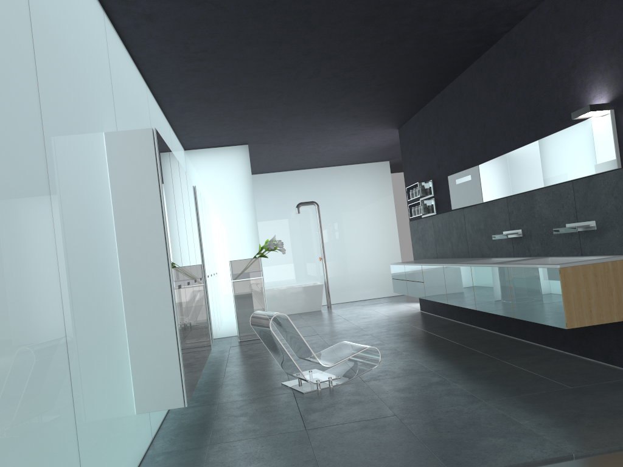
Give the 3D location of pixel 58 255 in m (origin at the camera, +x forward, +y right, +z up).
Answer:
(2.89, -1.36, -0.05)

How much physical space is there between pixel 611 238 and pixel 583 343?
50.5 inches

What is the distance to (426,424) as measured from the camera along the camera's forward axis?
4230mm

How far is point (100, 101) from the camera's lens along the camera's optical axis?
13.9 ft

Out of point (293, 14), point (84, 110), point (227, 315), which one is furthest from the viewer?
point (227, 315)

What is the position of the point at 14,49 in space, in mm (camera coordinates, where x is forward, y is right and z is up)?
(2615, -1441, 949)

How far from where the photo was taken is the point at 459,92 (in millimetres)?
8002

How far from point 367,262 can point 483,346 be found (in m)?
8.14

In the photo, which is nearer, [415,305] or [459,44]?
[459,44]

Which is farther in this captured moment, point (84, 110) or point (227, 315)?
point (227, 315)

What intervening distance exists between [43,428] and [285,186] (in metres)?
12.6

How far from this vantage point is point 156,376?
4206mm

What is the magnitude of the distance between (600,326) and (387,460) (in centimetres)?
302

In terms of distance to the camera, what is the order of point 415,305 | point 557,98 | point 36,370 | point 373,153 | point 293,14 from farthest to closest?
point 373,153 > point 415,305 > point 557,98 > point 293,14 > point 36,370

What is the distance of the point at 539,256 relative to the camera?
20.6ft

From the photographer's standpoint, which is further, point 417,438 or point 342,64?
point 342,64

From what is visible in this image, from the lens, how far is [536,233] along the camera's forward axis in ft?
20.7

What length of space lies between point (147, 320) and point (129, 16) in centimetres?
280

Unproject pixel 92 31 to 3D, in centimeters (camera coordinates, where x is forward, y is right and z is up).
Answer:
(423, -172, 168)

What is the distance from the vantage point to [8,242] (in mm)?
2299

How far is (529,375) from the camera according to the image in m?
5.27

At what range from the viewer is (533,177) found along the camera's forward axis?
620 centimetres

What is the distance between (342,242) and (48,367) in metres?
12.5
